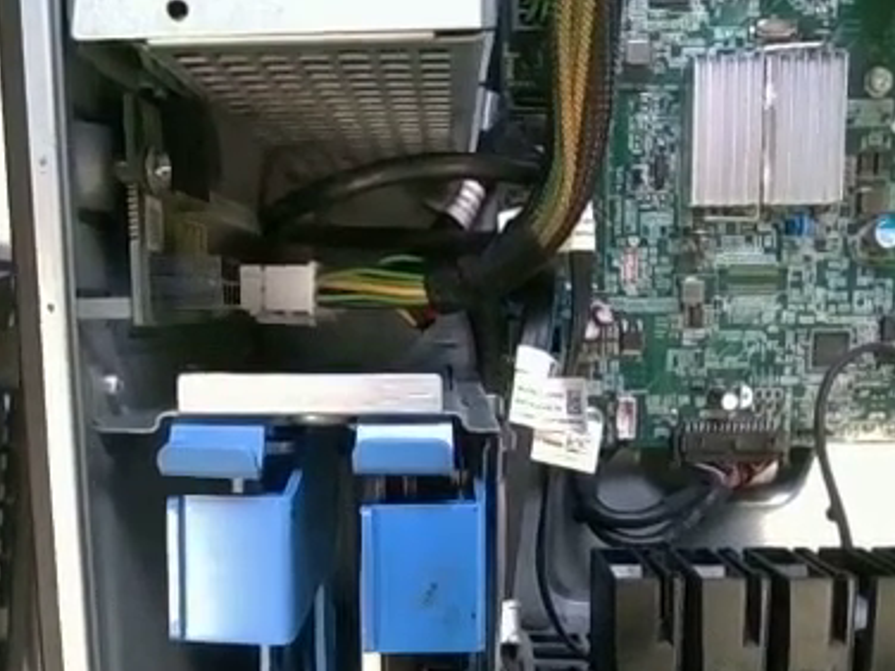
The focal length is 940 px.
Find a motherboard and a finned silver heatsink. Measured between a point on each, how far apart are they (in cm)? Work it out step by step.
Motherboard: at (824, 186), depth ~ 27.0 cm
Finned silver heatsink: at (767, 110), depth ~ 27.1 cm
Difference in the image plane ~ 2.8 cm
Depth difference = 27.1 - 27.0 = 0.1 cm
Total distance = sqrt(difference in the image plane**2 + depth difference**2) = sqrt(2.8**2 + 0.1**2) = 2.8 cm
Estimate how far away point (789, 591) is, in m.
0.222
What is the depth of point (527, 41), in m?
0.271
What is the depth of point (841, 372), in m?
0.287
